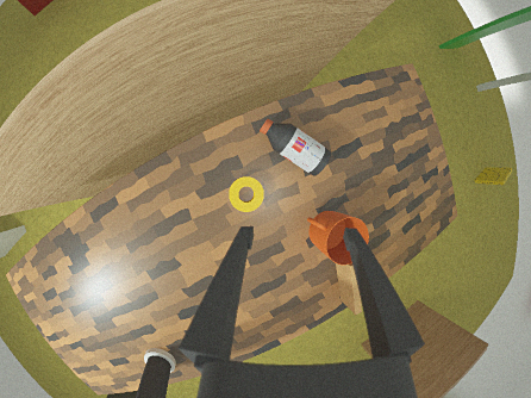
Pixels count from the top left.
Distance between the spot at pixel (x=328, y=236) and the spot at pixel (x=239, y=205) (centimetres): 18
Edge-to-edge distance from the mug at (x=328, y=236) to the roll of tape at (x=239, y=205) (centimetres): 10
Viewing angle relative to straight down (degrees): 11
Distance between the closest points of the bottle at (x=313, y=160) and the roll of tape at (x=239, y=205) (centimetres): 7
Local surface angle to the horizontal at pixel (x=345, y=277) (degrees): 89
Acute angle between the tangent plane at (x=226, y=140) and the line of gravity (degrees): 90
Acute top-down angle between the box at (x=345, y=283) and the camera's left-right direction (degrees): 77
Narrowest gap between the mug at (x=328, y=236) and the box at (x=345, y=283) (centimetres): 2
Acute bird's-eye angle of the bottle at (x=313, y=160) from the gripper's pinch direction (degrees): 30
